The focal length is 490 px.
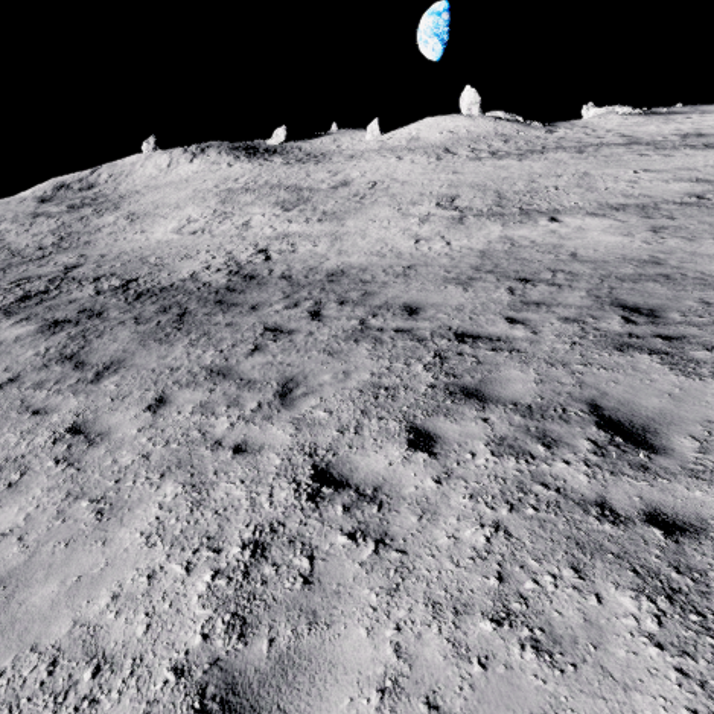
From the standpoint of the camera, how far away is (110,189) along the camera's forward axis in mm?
59071

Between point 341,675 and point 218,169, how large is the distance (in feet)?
211

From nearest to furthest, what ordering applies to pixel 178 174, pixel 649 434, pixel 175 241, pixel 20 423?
pixel 649 434 → pixel 20 423 → pixel 175 241 → pixel 178 174

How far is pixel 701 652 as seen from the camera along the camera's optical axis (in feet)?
8.00

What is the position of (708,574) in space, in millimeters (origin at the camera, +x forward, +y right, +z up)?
(2878, 2207, -1366)

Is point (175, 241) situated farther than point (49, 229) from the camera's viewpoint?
No

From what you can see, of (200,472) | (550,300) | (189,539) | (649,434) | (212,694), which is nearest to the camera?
(212,694)

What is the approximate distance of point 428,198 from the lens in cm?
2700

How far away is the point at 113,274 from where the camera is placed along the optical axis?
69.1ft

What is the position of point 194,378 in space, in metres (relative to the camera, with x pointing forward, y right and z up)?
(7.89, -2.58, -0.36)

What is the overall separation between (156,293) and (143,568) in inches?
523

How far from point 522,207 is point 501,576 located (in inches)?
813

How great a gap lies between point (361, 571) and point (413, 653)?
764 mm

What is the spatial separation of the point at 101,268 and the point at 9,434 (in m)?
18.5

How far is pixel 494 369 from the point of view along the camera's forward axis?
6.39 metres

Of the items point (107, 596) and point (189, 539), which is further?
point (189, 539)

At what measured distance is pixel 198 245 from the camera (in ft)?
86.8

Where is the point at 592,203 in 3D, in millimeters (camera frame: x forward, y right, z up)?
(19552, 9533, 6164)

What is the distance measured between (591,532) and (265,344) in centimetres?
671

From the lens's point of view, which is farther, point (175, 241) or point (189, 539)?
point (175, 241)

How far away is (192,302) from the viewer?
13.7 metres

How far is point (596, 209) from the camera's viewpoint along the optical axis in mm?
18568

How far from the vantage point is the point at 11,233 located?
3933 cm
